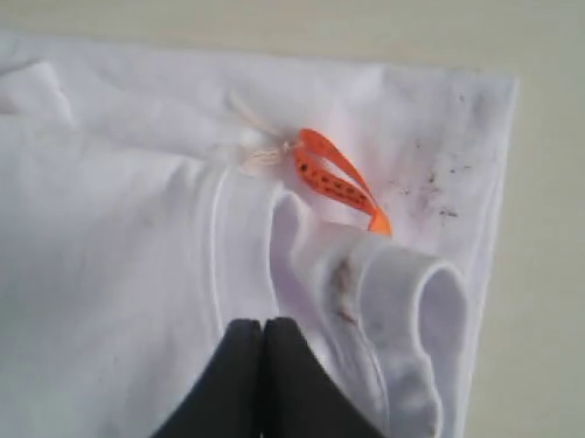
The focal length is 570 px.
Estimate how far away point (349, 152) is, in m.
0.207
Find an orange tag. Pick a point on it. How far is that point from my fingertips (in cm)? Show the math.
Where the fingertips would meet: pixel (256, 355), depth ≈ 12.0 cm
Orange tag: pixel (313, 147), depth ≈ 20.7 cm
Ahead = object depth - fingertip depth = 20.7 - 12.0 = 8.7 cm
Right of the fingertips ≈ 2.0 cm
Down from the fingertips ≈ -5.2 cm
Distance = √(ahead² + right² + down²) = √(8.7² + 2.0² + (-5.2)²) = 10.3 cm
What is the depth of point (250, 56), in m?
0.217
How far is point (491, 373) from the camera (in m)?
0.195
